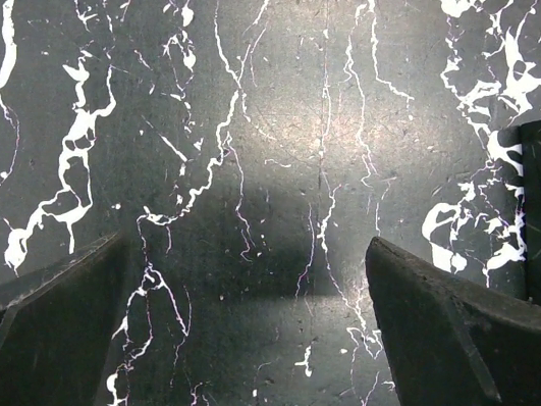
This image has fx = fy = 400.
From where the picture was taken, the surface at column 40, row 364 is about 9 centimeters away.
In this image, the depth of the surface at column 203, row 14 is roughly 19 centimeters.
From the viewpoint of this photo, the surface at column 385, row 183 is 20 centimeters away.
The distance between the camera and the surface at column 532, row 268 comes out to 20 centimeters.
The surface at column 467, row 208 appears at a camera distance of 20 centimeters.
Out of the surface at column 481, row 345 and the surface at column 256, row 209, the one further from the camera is the surface at column 256, row 209.
